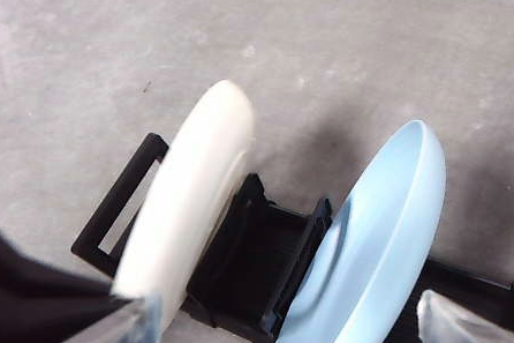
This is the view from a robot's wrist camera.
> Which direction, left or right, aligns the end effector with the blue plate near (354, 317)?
Should be right.
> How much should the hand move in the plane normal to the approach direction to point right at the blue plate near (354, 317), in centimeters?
Go 2.7 cm right and 5.4 cm down.
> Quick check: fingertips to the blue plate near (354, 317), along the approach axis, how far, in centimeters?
Still 7.8 cm.
